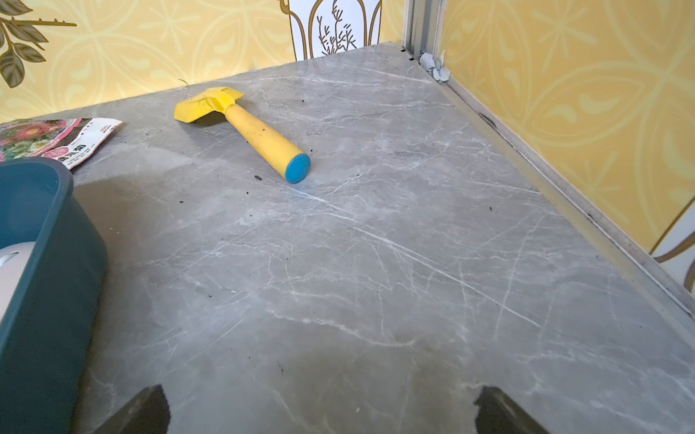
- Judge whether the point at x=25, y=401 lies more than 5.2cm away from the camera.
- yes
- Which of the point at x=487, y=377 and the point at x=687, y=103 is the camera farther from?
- the point at x=687, y=103
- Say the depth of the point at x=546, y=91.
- 33.3cm
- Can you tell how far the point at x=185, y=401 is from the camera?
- 15.6cm
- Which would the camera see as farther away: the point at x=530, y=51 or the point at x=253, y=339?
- the point at x=530, y=51
